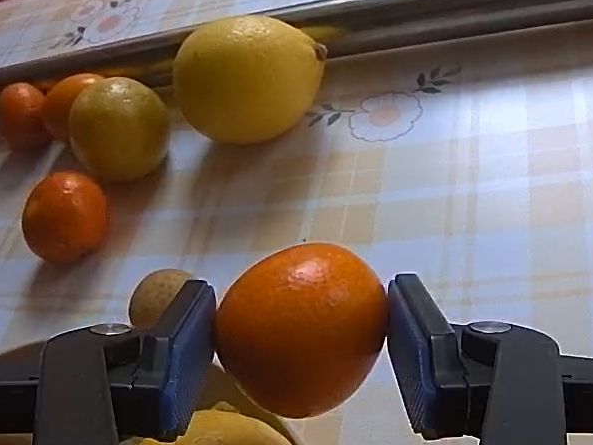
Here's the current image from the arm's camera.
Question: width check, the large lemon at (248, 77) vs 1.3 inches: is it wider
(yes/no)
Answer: yes

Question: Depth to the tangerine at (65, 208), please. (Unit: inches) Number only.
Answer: 12

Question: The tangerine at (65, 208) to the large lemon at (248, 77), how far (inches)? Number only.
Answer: 4

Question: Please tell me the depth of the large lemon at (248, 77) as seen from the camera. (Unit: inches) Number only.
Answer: 12

